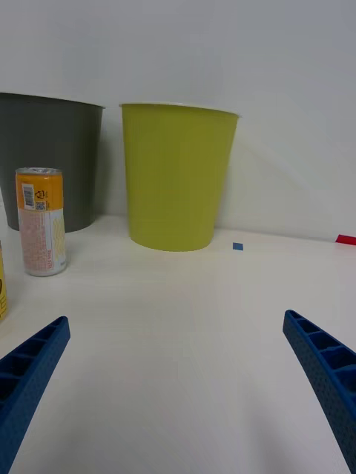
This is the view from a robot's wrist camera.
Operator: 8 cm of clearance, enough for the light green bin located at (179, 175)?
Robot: no
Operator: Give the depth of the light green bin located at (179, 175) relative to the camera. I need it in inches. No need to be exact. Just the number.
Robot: 18
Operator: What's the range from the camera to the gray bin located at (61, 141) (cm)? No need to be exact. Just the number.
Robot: 47
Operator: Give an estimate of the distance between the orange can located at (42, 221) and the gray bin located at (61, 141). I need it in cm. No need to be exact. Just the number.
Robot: 19
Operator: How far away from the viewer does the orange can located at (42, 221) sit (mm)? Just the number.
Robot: 347
